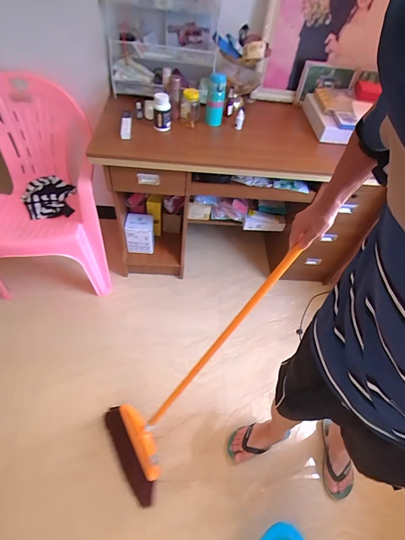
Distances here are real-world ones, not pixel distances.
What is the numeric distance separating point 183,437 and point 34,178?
1.317 m

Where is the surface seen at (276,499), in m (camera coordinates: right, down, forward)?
(0.274, 0.843, 1.078)

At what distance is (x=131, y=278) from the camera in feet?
5.044

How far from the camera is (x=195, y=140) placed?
1.098m

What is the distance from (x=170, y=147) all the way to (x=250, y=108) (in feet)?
1.488

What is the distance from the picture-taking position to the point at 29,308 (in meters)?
1.367

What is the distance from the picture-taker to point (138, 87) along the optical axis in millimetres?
1223

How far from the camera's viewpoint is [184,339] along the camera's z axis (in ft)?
4.566

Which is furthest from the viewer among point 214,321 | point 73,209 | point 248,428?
point 214,321

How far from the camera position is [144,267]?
4.837 ft

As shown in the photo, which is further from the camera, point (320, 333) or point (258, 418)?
point (258, 418)

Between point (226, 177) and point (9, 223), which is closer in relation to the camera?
point (226, 177)

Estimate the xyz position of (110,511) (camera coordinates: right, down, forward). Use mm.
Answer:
(-319, 839, 1020)

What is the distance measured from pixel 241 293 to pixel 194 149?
77.8 centimetres

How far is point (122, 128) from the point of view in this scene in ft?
3.330

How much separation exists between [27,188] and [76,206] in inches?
10.90

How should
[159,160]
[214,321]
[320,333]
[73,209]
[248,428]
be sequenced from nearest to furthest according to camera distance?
[320,333], [159,160], [248,428], [73,209], [214,321]

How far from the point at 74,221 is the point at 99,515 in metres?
1.096

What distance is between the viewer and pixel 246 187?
1136 mm

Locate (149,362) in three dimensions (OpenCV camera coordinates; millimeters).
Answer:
(-240, 418, 1328)

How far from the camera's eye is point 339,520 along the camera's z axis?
1.020m

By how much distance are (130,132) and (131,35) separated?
42.7cm
